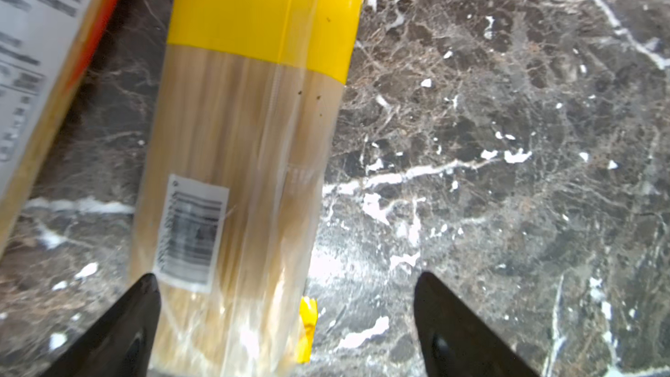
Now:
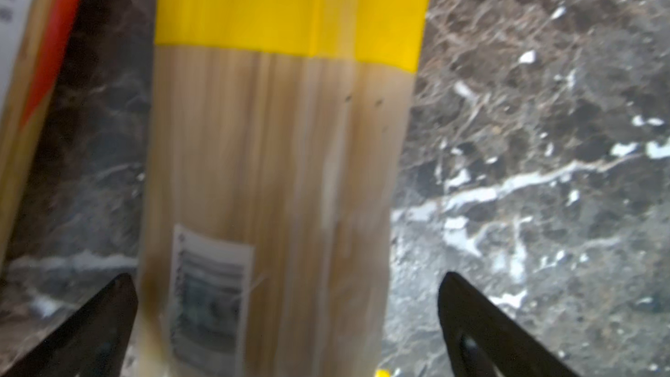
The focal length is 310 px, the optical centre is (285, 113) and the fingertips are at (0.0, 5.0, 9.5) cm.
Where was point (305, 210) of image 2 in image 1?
[265, 165]
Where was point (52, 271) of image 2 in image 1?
[60, 211]
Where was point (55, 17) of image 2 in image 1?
[100, 17]
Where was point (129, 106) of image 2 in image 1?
[138, 87]
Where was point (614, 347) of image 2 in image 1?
[479, 300]
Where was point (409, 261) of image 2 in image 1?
[337, 223]
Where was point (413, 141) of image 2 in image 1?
[345, 134]
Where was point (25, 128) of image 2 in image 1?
[66, 93]
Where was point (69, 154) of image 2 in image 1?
[85, 120]
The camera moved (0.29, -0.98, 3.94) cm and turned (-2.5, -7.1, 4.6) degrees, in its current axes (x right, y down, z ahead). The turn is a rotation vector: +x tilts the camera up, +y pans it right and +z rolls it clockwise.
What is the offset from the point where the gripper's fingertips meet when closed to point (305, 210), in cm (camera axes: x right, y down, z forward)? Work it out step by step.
In image 1: (265, 165)
Lens distortion: small
Without the rotation = (265, 165) rotated by (2.5, 7.1, -4.6) degrees = (307, 151)
Disparity in y = 151 − 210 = -59 px
Pixels from centre = 151 − 113 = 38 px
Depth = (focal length × move down − pixels from centre × move ahead) ÷ disparity = (310 × (-0.98) − 38 × 3.94) ÷ (-59) = (-303.8 − 149.72) ÷ (-59) = -453.52 ÷ (-59) = 7.7 cm
Right of the camera = (x − centre x) × depth ÷ focal length = (305 − 285) × 7.7 ÷ 310 = 0.5 cm
Down from the camera = (y − centre y) × depth ÷ focal length = (210 − 113) × 7.7 ÷ 310 = 2.4 cm
Offset = (right, down, depth) − fingertips = (0.5, 2.4, 7.7) − (0.0, 5.0, 9.5) = (0.5, -2.6, -1.8) cm
Would closing now pinch that exact spot? no
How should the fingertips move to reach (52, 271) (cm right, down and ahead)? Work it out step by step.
In image 1: (60, 211)
Lens distortion: small
Without the rotation = (60, 211) rotated by (2.5, 7.1, -4.6) degrees = (124, 204)
Disparity in x = 124 − 52 = 72 px
Pixels from centre = 124 − 285 = -161 px
Depth = (focal length × move right − pixels from centre × move ahead) ÷ disparity = (310 × 0.29 − (-161) × 3.94) ÷ 72 = (89.9 − (-634.34)) ÷ 72 = 724.24 ÷ 72 = 10.1 cm
Right of the camera ≈ -7.6 cm
Down from the camera ≈ 4.8 cm
Offset = (right, down, depth) − fingertips = (-7.6, 4.8, 10.1) − (0.0, 5.0, 9.5) = (-7.6, -0.2, 0.6) cm
Would closing now pinch that exact spot? no
